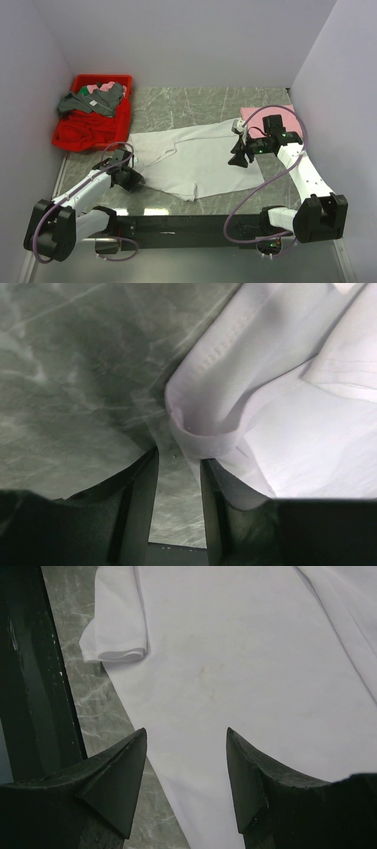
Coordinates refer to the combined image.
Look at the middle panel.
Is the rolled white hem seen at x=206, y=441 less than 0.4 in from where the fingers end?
No.

